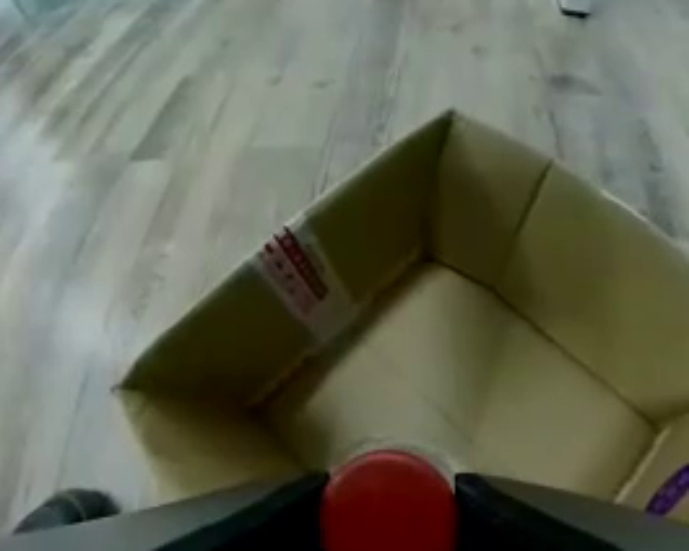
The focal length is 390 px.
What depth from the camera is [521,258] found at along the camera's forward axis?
0.291 m

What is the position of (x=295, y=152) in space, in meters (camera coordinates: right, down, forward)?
(-0.064, -0.156, 0.491)

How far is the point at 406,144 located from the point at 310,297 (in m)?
0.128

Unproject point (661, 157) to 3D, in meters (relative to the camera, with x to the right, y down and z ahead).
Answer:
(0.400, -0.156, 0.396)

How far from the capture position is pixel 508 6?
60.6 centimetres

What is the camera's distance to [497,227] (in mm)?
290

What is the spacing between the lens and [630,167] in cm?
39.5

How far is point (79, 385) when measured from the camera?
389 millimetres

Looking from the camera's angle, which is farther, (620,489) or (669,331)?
(620,489)

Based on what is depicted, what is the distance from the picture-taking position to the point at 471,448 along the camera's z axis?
287 mm

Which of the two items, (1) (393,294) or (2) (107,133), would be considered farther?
(2) (107,133)

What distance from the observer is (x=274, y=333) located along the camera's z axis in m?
0.286

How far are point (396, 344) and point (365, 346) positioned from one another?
2.8cm

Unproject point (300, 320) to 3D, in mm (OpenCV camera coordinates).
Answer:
(-34, 34, 298)

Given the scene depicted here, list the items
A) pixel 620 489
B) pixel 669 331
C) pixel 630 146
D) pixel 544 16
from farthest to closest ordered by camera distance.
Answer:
pixel 544 16
pixel 630 146
pixel 620 489
pixel 669 331

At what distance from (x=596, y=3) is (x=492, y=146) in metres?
0.690

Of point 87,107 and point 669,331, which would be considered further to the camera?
point 87,107

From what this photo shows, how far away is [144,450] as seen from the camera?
190mm

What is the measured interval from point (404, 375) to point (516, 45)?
0.551 m

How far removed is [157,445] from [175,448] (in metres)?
0.012

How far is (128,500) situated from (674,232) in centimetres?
62.8

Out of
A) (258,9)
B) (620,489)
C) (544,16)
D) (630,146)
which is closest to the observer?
(620,489)

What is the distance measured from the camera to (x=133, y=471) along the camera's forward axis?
1.107 feet
